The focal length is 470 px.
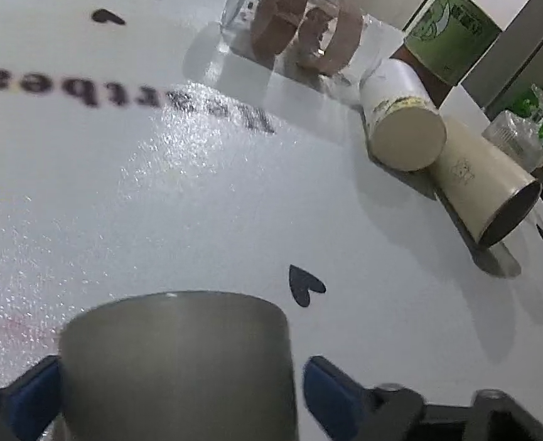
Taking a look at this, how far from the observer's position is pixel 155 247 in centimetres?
21.1

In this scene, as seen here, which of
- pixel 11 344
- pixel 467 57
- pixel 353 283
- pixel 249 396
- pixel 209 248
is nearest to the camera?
pixel 249 396

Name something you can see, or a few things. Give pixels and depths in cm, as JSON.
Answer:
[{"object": "grey metal cup", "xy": [178, 387], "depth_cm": 10.4}, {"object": "cream cup", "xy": [404, 118], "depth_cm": 34.6}]

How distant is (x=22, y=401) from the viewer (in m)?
0.10

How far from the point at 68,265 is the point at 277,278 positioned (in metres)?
0.10

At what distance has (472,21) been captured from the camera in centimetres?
38.7

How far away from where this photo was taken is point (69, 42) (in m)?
0.28

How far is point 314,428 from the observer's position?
189mm

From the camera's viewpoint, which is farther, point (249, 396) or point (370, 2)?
point (370, 2)

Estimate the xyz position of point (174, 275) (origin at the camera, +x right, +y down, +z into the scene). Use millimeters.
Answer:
(-44, 25, 208)

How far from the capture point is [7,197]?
0.605 ft

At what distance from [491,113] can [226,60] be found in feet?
5.94

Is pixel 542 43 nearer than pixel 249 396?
No

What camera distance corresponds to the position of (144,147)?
249 millimetres

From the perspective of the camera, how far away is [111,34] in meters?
0.31

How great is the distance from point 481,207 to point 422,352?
0.505 ft

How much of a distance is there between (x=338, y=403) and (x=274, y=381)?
0.02m

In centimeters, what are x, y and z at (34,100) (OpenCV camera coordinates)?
(-12.8, -6.9, 22.8)
